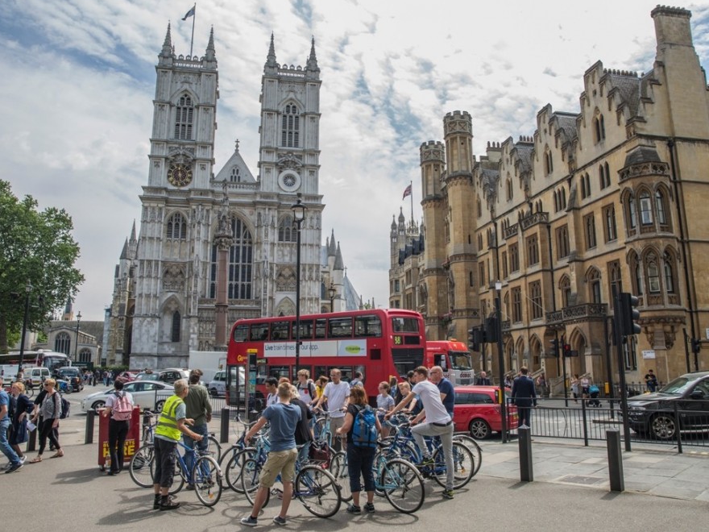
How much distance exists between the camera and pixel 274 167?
65.4m

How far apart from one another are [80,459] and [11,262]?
117ft

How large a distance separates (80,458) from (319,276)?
5106 cm

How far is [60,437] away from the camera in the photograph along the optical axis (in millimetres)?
16326

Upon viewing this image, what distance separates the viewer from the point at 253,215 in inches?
2533

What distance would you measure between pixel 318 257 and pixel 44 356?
28.9m

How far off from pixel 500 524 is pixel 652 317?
66.6 ft

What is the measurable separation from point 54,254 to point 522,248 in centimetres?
3547

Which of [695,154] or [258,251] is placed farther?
[258,251]

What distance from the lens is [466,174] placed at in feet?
138

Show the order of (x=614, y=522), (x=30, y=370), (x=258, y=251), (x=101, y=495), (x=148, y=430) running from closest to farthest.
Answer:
(x=614, y=522), (x=101, y=495), (x=148, y=430), (x=30, y=370), (x=258, y=251)

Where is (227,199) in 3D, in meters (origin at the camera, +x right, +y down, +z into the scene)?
(-13.17, -6.91, 57.58)

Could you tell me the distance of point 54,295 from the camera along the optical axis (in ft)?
145

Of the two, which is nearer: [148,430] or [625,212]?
[148,430]

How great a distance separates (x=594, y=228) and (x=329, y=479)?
2546 centimetres

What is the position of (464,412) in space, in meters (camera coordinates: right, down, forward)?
(3.02, 4.02, 15.12)

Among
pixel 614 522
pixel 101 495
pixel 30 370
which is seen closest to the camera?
pixel 614 522

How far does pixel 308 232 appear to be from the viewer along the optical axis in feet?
212

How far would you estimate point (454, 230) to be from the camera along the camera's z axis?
42278 millimetres

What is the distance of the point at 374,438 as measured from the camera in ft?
24.2

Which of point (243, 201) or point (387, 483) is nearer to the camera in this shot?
point (387, 483)

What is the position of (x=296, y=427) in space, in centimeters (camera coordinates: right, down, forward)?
(-79, 220, 753)

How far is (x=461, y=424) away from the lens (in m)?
15.1
